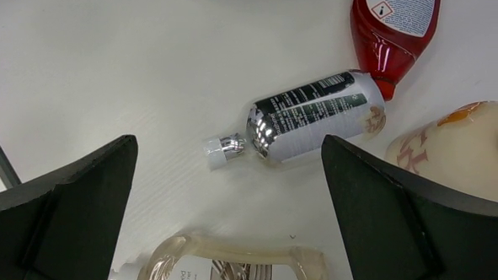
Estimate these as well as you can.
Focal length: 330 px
**Left or right: which way must the jaws travel to line up with the tube at [317, 116]?**
right

**Looking at this photo, what's the depth of the tube at [317, 116]? I need it in inches. Digits only.**
11.5

